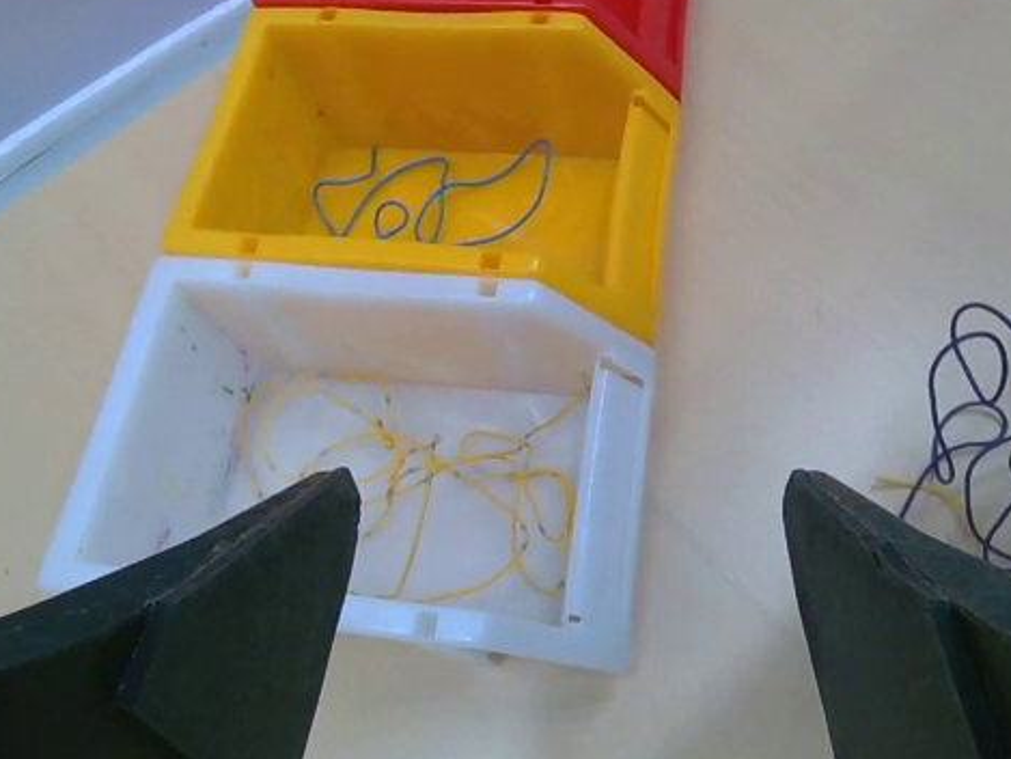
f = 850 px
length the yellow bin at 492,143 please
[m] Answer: It's 0.177 m long.
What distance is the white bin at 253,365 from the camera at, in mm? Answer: Its depth is about 349 mm.
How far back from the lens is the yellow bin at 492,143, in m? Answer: 0.387 m.
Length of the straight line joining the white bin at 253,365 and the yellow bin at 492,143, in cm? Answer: Estimated: 14.5 cm.
